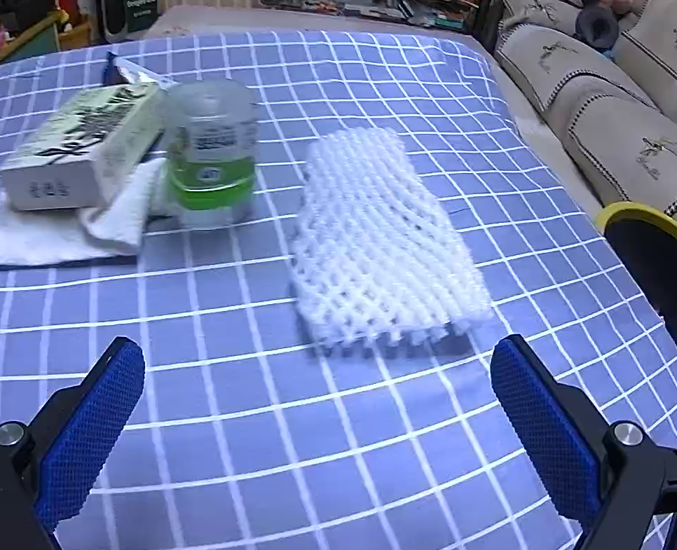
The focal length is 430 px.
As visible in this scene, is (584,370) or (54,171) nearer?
(54,171)

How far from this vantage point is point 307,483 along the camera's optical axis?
0.160 m

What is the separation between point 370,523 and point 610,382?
0.157 meters

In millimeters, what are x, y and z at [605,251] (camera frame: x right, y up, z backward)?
(200, 12, -278)

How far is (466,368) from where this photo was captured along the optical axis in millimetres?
204

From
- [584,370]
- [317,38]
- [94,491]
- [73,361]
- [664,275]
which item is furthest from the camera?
[664,275]

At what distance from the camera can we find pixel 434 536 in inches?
5.93

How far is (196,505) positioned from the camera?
14.6cm

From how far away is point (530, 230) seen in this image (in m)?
0.278

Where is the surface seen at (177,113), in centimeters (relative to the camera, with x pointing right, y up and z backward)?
(-7.7, 7.7, -18.6)

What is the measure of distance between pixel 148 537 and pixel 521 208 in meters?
0.297

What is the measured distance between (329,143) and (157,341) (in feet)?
0.562

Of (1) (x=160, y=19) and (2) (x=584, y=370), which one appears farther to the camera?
(1) (x=160, y=19)

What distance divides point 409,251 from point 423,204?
0.037 m

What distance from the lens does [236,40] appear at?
0.357m

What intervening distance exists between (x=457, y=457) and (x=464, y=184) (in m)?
0.194

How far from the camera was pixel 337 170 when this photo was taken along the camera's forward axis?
26.3 cm

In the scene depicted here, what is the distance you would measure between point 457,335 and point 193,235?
0.495 feet

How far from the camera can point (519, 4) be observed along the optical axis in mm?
1704

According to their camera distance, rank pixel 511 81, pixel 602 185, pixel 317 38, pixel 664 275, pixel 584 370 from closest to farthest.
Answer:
pixel 584 370 → pixel 317 38 → pixel 664 275 → pixel 602 185 → pixel 511 81

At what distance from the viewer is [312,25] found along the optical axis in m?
1.960

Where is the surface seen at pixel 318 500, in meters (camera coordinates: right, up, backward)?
(-0.007, -0.091, -0.156)
